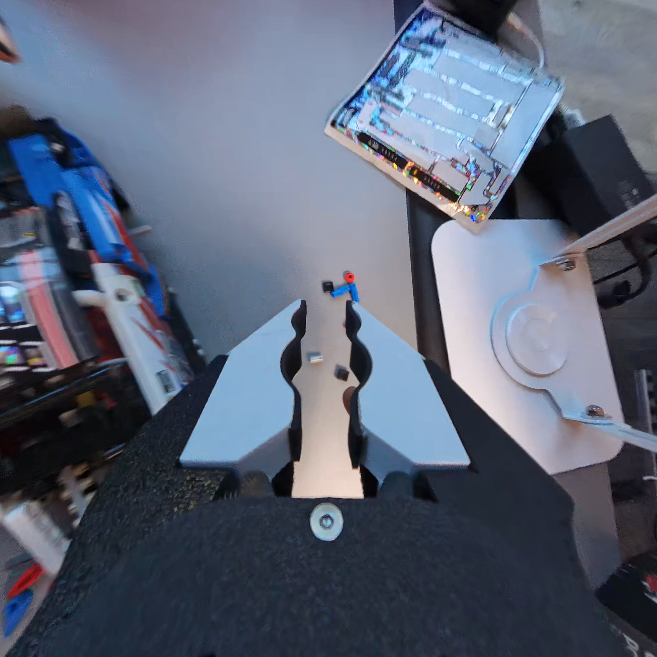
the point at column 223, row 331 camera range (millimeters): 198
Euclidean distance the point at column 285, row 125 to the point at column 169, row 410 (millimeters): 247
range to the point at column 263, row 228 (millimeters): 215
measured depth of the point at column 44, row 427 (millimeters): 136
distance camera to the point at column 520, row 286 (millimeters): 251
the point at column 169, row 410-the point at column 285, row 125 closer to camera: point at column 169, row 410
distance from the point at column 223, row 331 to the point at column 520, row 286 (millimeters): 260
